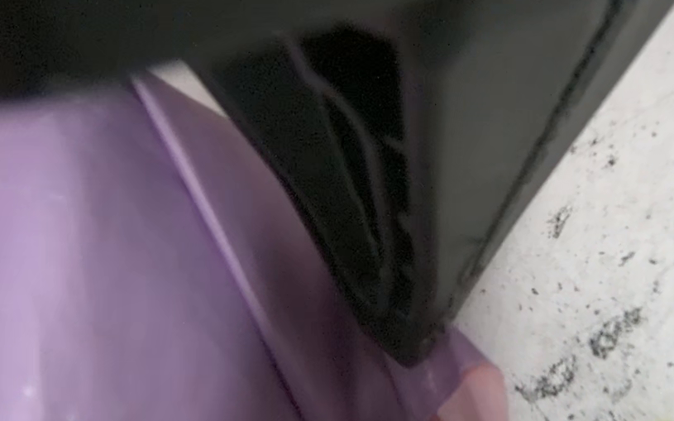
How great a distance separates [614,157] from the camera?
0.12m

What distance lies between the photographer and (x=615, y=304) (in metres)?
0.11

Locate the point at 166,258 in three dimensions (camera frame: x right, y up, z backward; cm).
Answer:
(-2.3, -0.7, -9.2)

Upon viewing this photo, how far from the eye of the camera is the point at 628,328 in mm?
105

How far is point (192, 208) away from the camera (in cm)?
9.7

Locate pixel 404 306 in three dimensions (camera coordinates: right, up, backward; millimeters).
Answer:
(11, -14, -89)

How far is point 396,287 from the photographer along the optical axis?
0.287 ft

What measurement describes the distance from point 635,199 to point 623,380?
0.121 ft

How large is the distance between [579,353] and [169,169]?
0.08 m

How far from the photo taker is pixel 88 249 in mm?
87

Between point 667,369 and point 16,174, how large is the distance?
11.3cm

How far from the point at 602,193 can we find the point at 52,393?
4.00 inches

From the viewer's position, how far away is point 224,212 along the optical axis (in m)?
0.10

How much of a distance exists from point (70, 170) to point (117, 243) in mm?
11

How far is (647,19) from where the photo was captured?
0.06 metres

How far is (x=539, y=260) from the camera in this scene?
12.1cm

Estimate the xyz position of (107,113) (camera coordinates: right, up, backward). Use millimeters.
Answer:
(-31, 13, -94)
